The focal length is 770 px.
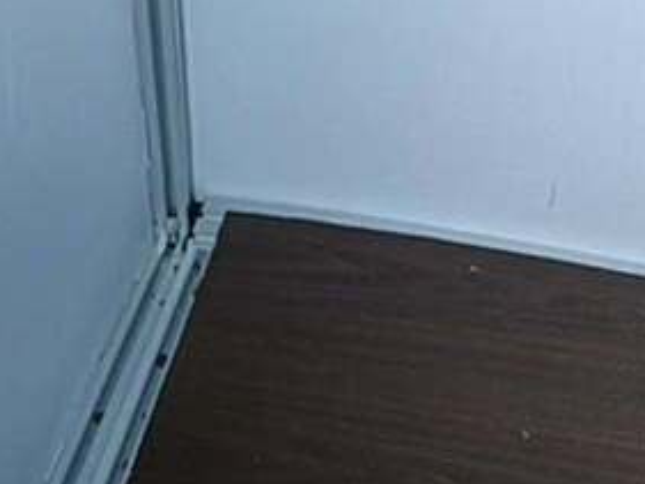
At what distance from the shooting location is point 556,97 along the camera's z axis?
573 mm

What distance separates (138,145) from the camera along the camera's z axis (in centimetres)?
58.0

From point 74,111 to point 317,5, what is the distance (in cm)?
20.4

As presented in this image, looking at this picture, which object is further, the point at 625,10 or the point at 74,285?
the point at 625,10

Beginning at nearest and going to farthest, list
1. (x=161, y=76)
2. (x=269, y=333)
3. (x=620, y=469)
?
(x=620, y=469)
(x=269, y=333)
(x=161, y=76)

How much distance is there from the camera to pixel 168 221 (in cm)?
63.4

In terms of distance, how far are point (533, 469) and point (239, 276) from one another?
25.2 centimetres

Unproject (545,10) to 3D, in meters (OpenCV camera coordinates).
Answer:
(0.163, -0.170, 0.536)

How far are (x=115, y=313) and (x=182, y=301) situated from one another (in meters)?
0.05

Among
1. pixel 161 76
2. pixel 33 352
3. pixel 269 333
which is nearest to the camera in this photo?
pixel 33 352

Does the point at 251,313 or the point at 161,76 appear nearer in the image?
the point at 251,313

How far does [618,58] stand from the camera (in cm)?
54.7

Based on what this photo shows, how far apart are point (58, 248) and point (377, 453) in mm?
228

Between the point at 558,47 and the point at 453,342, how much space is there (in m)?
0.23

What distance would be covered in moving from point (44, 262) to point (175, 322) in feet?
0.40

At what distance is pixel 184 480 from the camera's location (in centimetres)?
42.0

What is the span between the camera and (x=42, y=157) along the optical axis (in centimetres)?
41.3

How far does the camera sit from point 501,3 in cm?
53.9

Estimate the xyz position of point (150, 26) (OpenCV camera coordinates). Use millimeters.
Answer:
(-122, -163, 552)

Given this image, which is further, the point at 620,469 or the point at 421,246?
the point at 421,246

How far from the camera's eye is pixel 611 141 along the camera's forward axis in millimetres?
585

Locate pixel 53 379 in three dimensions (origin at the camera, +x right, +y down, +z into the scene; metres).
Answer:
(-0.164, 0.083, 0.447)

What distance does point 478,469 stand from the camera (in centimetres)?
44.3
